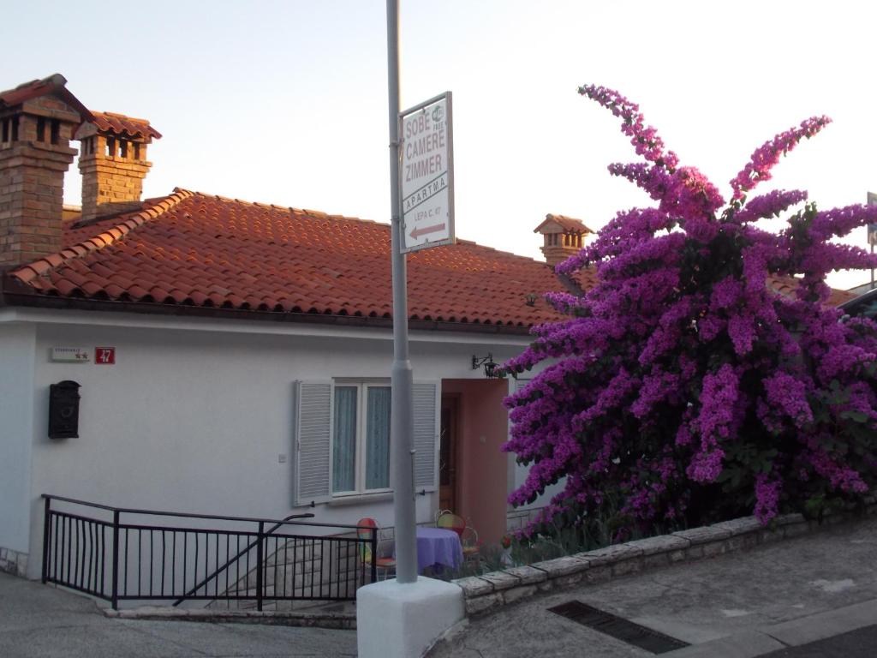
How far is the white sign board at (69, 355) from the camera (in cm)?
928.9
